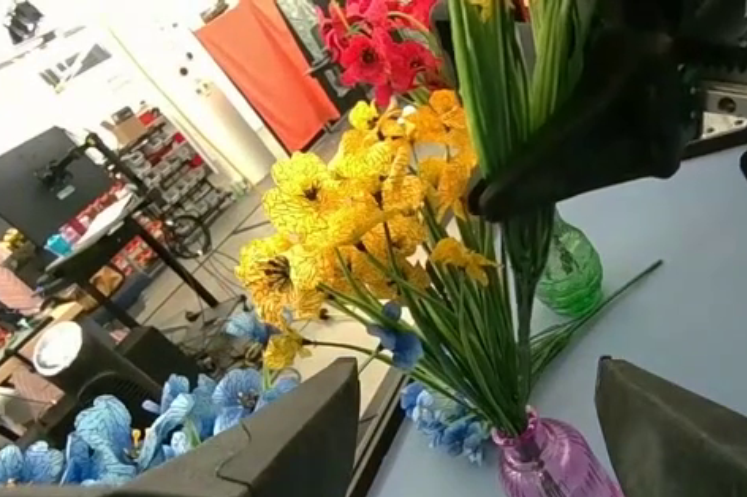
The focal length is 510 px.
> Taking the gripper as zero, is the green vase @ 567,292's sideways error toward the camera's left or right?
right
> Cutting away the image from the bottom up, is the pink vase @ 561,488 gone before the green vase @ 567,292?
yes
> If the arm reached for the image centre instead of the pink vase @ 561,488, which way would it need to shift to reach the pink vase @ 561,488, right or left?
right
> A scanner reads this picture one horizontal line at a time, beginning with the top line. Which of the green vase @ 567,292 or the pink vase @ 561,488 does it reach first?
the green vase
